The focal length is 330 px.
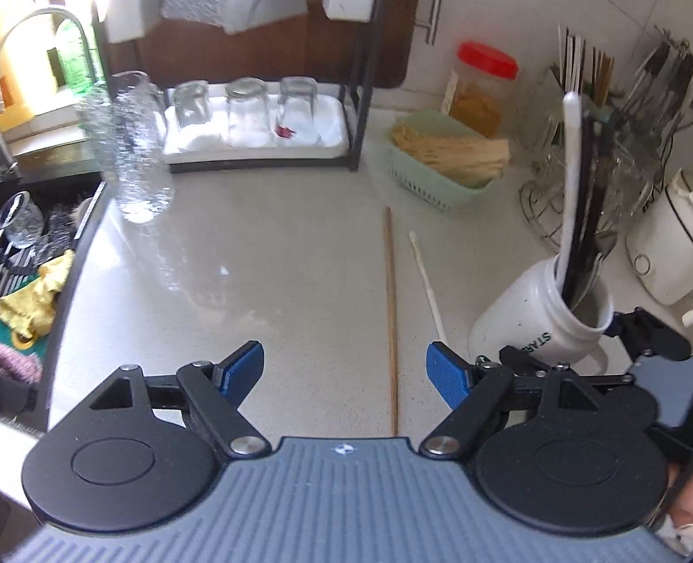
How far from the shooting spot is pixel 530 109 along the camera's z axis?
40.2 cm

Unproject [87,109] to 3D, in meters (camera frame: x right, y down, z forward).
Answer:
(-0.236, -0.154, 0.200)

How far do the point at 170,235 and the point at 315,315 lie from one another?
18.4 cm

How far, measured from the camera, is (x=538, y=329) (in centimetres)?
20.9

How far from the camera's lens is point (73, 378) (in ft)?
0.740

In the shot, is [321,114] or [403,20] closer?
[403,20]

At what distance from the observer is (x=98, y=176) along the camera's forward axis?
368 mm

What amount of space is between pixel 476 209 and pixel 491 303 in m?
0.140

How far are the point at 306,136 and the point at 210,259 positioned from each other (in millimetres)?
208

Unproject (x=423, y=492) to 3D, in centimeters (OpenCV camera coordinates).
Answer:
(1.3, 3.5, 4.5)

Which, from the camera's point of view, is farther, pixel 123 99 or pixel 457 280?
pixel 457 280

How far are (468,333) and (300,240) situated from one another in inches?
7.68

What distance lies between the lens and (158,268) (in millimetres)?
301

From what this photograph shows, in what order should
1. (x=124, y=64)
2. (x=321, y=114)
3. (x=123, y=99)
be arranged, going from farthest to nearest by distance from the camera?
(x=321, y=114), (x=124, y=64), (x=123, y=99)

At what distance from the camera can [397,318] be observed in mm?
308

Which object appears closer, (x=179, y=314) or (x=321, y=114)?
(x=179, y=314)

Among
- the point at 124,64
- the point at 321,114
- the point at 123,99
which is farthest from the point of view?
the point at 321,114

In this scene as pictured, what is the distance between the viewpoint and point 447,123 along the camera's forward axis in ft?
1.321

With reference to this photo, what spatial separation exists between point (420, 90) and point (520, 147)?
0.191m

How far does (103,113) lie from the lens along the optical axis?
211 mm

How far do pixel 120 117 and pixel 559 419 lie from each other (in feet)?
1.173

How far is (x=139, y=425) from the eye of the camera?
6.0 cm

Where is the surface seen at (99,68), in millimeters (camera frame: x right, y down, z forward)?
(-259, -220, 216)
